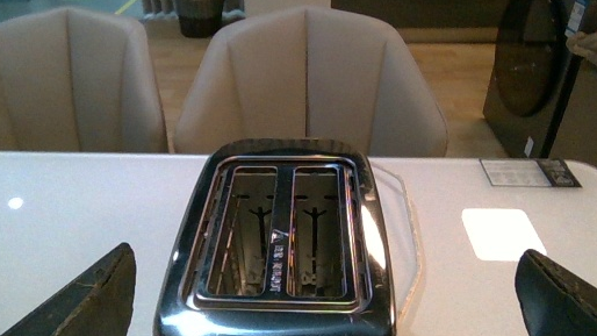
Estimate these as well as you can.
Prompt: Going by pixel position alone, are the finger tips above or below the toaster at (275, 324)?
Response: above

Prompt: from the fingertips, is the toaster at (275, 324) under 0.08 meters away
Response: no

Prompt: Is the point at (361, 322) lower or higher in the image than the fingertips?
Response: lower

